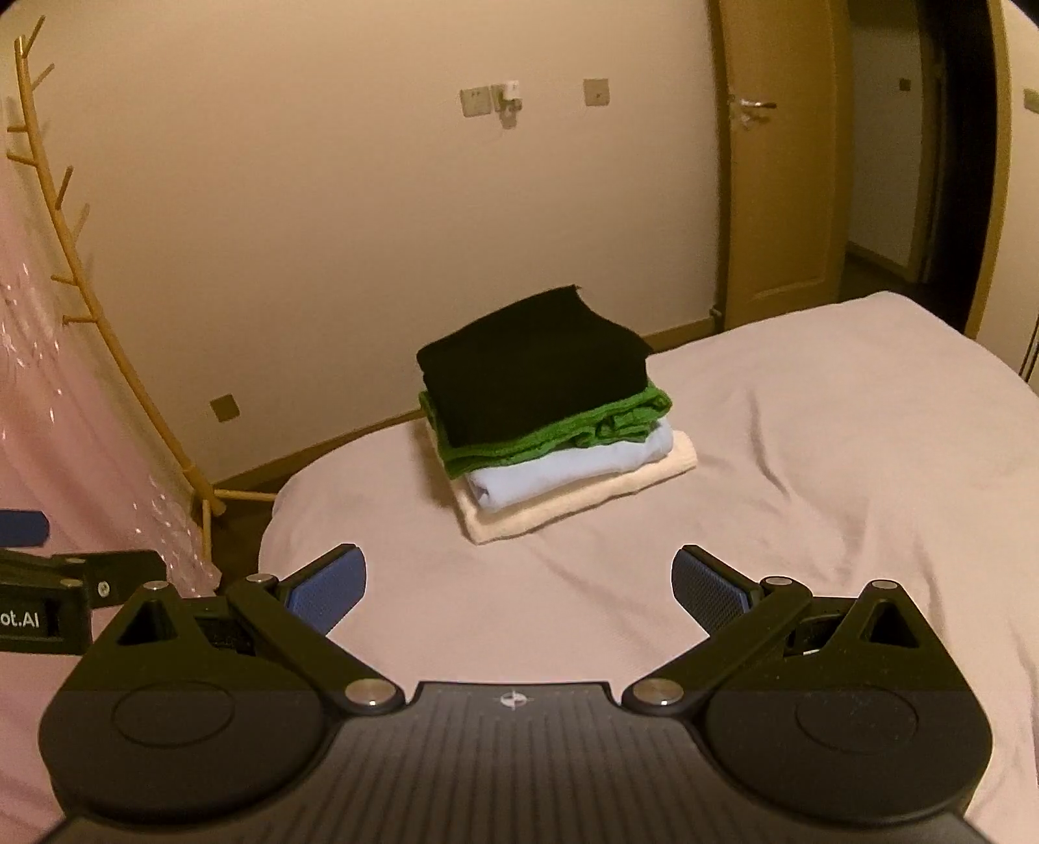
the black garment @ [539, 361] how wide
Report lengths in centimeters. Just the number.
25.8
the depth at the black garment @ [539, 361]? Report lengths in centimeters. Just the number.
57.6
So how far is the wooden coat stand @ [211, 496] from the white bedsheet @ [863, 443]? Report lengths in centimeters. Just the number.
166.7
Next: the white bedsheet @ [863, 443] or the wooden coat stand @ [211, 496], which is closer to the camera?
white bedsheet
